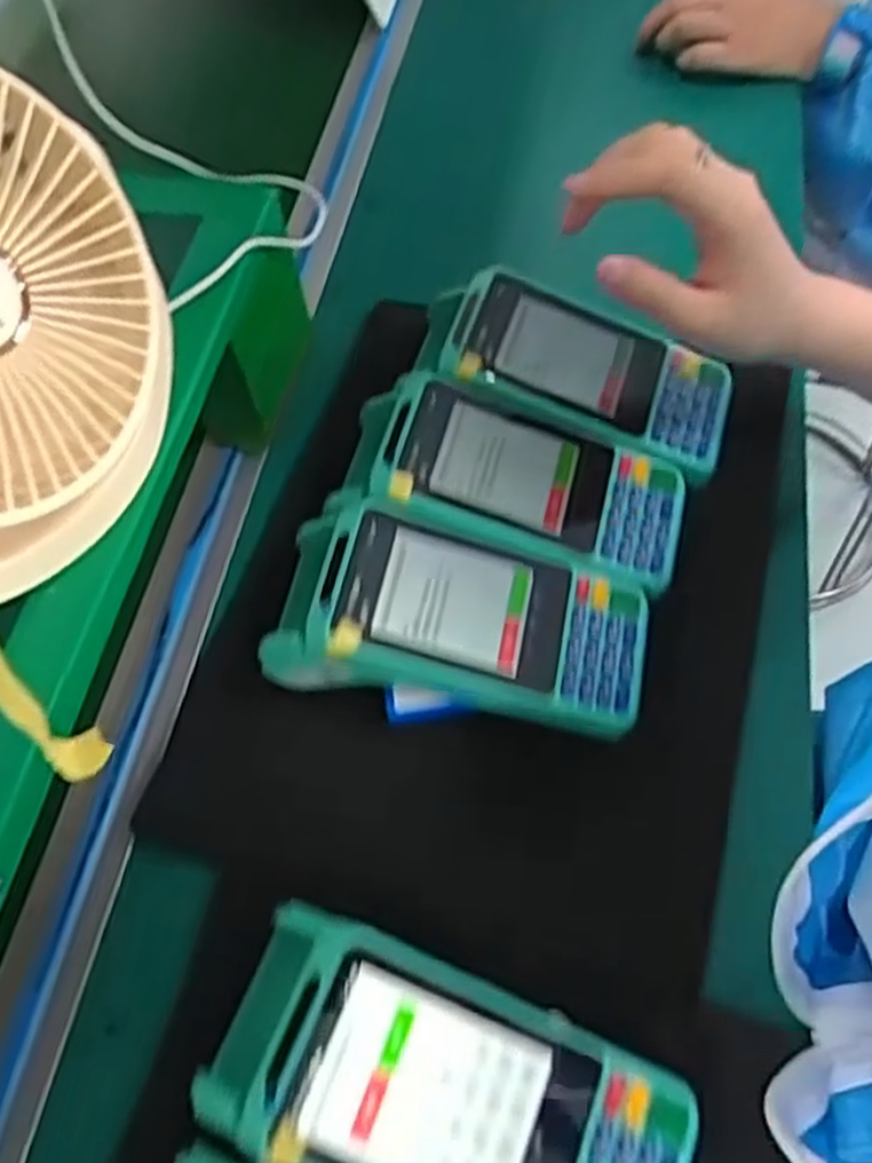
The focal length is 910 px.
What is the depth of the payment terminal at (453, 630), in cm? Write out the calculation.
Edges: (289, 585), (647, 641)
Actual size ≈ 16.6 cm
Size in the image = √((647 - 289)² + (641 - 585)²) = 362 px
Distance = focal length × actual size / size in the image = 910 × 16.6 / 362 = 41.7 cm
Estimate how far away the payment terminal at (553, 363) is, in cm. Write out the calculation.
Edges: (431, 306), (724, 429)
Actual size ≈ 16.8 cm
Size in the image = √((724 - 431)² + (429 - 306)²) = 318 px
Distance = focal length × actual size / size in the image = 910 × 16.8 / 318 = 48.1 cm
